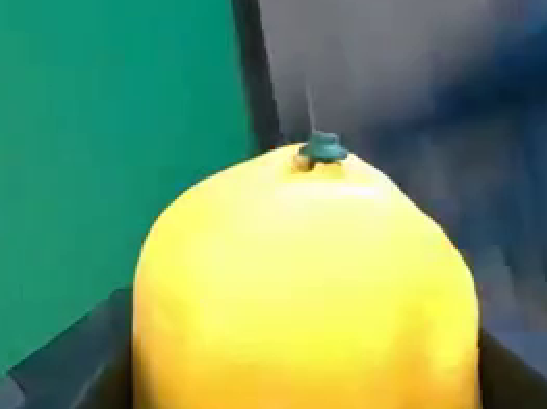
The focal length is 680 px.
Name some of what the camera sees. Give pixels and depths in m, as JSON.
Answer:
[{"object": "yellow lemon", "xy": [306, 356], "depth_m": 0.078}]

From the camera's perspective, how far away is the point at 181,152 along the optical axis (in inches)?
11.93

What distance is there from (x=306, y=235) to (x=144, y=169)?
21.9 centimetres

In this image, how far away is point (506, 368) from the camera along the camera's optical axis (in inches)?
3.29

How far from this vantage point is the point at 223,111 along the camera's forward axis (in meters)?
0.32

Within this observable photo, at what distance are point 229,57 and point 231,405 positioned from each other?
0.27 meters

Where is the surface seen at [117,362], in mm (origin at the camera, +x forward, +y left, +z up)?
(80, 19, -19)

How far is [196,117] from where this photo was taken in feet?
1.02

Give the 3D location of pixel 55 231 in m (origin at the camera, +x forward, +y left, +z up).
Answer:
(0.265, 0.088, -0.011)

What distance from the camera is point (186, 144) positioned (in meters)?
0.30

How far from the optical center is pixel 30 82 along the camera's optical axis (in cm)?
26.9

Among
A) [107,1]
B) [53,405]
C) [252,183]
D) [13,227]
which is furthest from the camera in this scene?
[107,1]

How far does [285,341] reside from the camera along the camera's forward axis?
78 mm

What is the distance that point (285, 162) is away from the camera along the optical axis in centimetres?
9.2

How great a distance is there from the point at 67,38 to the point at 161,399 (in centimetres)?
23.1

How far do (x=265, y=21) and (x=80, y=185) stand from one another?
135mm

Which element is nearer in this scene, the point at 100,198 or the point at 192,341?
the point at 192,341

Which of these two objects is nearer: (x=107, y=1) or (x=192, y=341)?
(x=192, y=341)
